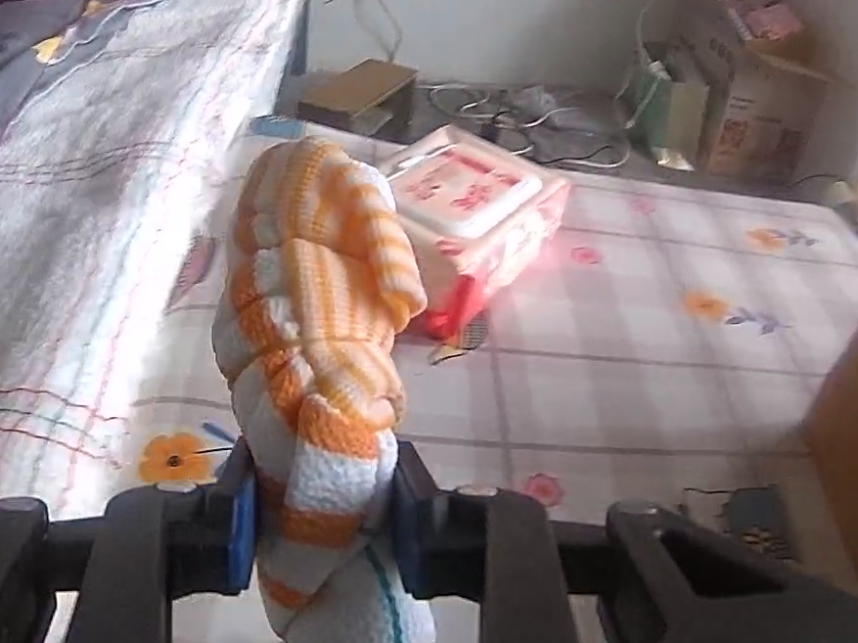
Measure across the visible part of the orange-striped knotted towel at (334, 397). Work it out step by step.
Physical size: about 3.1 cm
Edges: (232, 400), (403, 396)
Size in pixels = sqrt((403 - 232)^2 + (400 - 396)^2) = 171 px
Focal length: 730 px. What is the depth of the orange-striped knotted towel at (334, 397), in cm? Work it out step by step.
Distance = focal length * physical size / size in pixels = 730 * 3.1 / 171 = 13.2 cm
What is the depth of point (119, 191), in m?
0.436
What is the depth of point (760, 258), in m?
0.524
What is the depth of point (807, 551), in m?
0.310
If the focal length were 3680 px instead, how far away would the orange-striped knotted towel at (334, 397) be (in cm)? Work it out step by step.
Distance = focal length * physical size / size in pixels = 3680 * 3.1 / 171 = 66.7 cm
